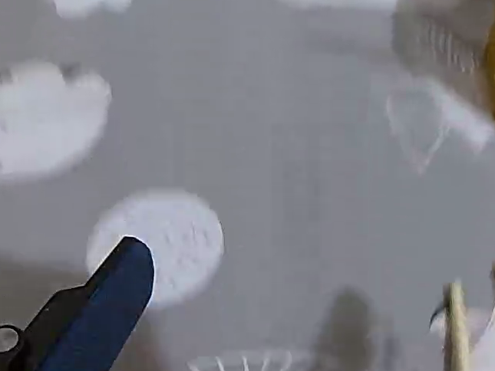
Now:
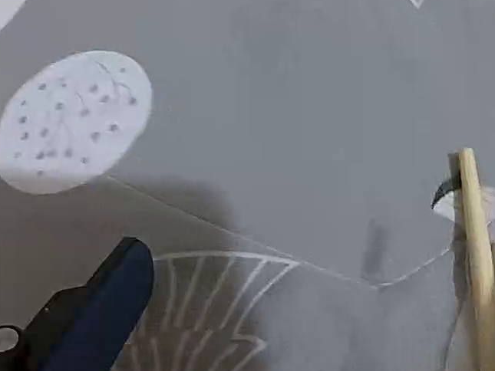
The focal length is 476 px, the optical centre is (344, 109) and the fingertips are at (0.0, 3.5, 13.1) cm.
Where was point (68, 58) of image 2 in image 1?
[147, 195]
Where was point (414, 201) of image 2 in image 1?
[416, 320]
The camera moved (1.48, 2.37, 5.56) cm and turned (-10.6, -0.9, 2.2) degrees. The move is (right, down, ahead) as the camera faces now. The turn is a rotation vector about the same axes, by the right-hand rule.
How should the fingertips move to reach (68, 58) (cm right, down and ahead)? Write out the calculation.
Same point in image 1: (147, 195)
Lens distortion: too large to triangulate
Depth by eye ≈ 15.4 cm
Right of the camera ≈ -10.2 cm
Down from the camera ≈ -1.9 cm
Offset = (right, down, depth) − fingertips = (-10.2, -1.9, 15.4) − (0.0, 3.5, 13.1) = (-10.2, -5.4, 2.3) cm
Between the fingers? no
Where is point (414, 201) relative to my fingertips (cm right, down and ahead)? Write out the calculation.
Same point in image 1: (416, 320)
Lens distortion: too large to triangulate
Depth by eye ≈ 13.1 cm
Right of the camera = (x − centre x) × depth ÷ focal length = (414 − 344) × 13.1 ÷ 476 = 1.9 cm
Down from the camera = (y − centre y) × depth ÷ focal length = (201 − 109) × 13.1 ÷ 476 = 2.5 cm
Offset = (right, down, depth) − fingertips = (1.9, 2.5, 13.1) − (0.0, 3.5, 13.1) = (1.9, -1.0, 0.0) cm
Between the fingers? yes
